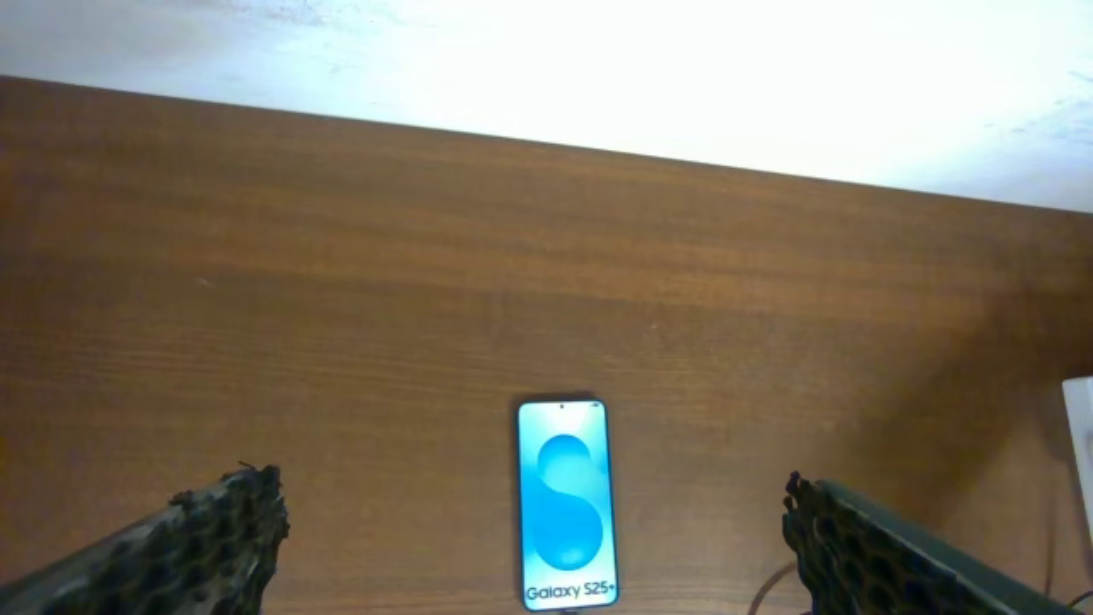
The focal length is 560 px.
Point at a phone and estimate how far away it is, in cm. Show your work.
Pixel: (567, 509)
Edges: (519, 507), (613, 503)
Span in pixels = √((613 - 519)² + (507 - 503)²) = 94 px
Physical span ≈ 7.5 cm
Distance = focal length × physical span / span in pixels = 560 × 7.5 / 94 = 44.7 cm
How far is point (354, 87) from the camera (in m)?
0.459
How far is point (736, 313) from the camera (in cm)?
51.8
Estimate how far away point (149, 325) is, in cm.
43.0
